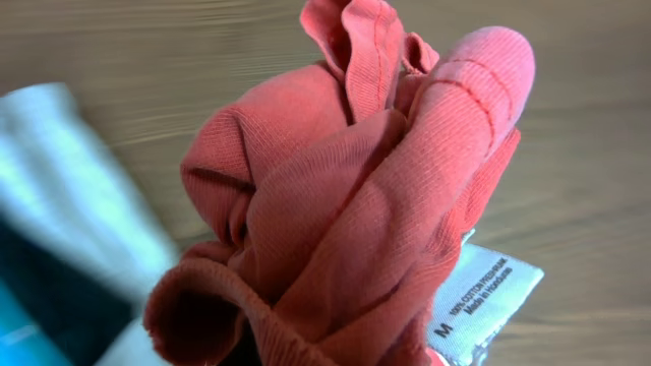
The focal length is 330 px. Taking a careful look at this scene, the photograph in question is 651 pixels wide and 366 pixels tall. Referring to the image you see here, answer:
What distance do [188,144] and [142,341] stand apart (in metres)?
0.178

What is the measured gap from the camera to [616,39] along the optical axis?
0.380 meters

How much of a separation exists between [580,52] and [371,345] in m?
0.457

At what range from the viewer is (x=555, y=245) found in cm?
33.2

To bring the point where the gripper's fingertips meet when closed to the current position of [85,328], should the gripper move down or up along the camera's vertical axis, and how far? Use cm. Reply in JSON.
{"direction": "down", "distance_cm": 6.4}

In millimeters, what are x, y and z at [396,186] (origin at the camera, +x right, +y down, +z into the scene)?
(14, 1, 68)

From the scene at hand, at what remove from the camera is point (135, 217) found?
279 mm

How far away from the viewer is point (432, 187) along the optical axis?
6.7 centimetres

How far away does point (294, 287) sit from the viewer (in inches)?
2.77

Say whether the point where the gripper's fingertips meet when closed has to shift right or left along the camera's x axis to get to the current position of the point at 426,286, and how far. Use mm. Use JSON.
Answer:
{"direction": "right", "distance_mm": 23}

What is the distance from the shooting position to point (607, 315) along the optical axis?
1.059ft

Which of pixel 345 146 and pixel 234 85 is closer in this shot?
pixel 345 146

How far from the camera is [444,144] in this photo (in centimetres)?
6.7

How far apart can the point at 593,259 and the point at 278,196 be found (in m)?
0.391

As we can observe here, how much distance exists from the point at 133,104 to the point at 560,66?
0.464 m

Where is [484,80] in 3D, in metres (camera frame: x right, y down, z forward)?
(0.033, -0.022, 0.069)

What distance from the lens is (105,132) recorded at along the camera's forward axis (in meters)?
0.324

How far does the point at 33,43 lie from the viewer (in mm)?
336

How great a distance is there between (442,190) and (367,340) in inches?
1.31

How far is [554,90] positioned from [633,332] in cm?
25.7

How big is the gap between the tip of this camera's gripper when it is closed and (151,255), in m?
0.224

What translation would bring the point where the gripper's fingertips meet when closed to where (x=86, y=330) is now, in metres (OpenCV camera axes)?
(-0.160, 0.065, 0.124)

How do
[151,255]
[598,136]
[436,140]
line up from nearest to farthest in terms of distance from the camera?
[436,140], [151,255], [598,136]

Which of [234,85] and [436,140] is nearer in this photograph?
[436,140]

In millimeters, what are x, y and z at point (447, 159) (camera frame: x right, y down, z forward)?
(24, -5, 66)

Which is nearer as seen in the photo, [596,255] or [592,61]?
[596,255]

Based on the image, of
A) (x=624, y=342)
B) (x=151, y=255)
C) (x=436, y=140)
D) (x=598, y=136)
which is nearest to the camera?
(x=436, y=140)
